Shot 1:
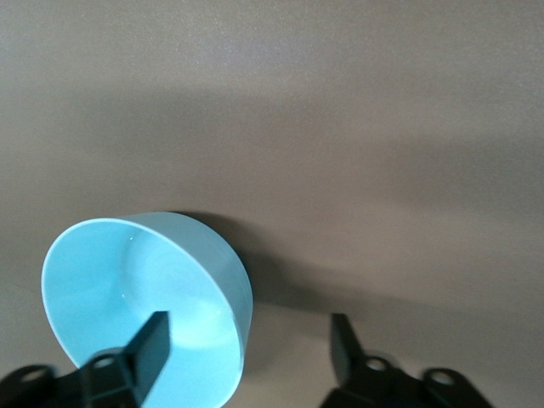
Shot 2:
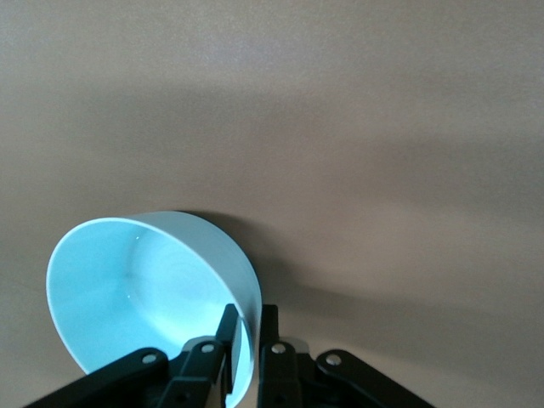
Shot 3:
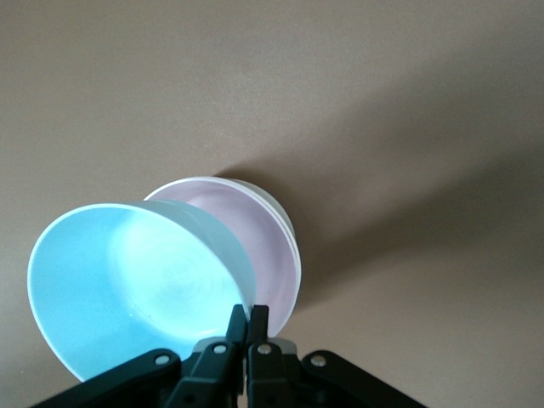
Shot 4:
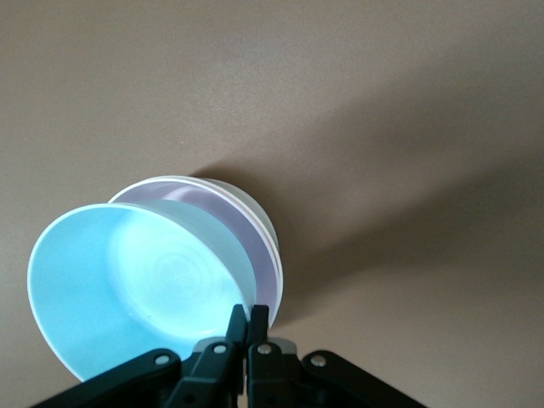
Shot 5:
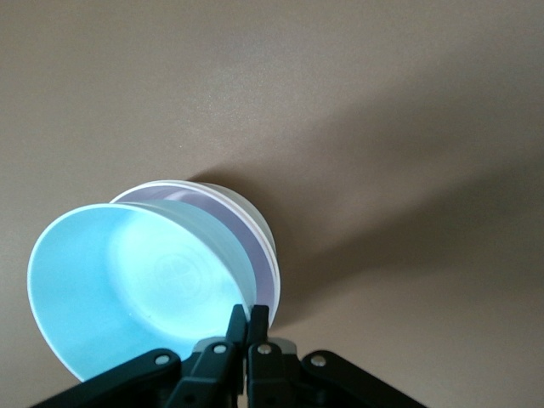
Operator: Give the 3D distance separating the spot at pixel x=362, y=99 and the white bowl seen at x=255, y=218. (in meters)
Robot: 0.098 meters
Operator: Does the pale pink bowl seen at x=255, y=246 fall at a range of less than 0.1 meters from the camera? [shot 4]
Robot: no
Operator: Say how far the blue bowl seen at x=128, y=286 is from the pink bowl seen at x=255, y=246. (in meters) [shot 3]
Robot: 0.090 meters
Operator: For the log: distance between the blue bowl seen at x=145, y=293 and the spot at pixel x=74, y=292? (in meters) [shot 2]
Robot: 0.041 meters
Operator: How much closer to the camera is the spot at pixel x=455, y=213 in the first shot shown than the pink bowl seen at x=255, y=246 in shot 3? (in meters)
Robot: 0.095 meters
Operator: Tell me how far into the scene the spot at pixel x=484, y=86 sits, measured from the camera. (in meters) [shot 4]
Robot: 0.181 meters
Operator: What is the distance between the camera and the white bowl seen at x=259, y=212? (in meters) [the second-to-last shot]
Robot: 0.220 meters
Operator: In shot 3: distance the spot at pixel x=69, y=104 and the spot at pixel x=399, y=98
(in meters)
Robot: 0.253 meters
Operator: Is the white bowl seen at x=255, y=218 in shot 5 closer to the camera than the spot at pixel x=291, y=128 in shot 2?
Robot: no
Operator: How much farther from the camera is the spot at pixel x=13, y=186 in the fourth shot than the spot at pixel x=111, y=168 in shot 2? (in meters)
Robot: 0.071 meters
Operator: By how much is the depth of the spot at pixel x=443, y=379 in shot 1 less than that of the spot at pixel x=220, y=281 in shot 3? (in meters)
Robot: 0.091 meters
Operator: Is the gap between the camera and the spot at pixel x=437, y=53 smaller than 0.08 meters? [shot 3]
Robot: no
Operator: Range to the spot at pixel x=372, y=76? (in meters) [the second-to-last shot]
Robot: 0.191 meters
